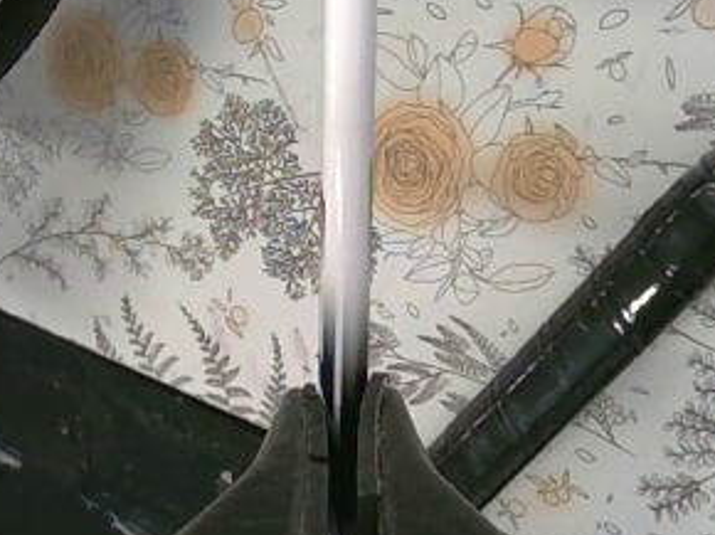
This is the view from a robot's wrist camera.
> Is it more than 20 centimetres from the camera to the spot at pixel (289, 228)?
Yes.
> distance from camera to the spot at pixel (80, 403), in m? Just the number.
0.406
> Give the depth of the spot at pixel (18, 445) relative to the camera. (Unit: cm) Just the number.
43.2
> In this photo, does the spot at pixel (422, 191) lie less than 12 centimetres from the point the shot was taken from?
No.
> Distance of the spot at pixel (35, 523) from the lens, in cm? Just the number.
43.3
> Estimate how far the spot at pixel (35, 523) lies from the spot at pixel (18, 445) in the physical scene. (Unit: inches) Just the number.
1.4
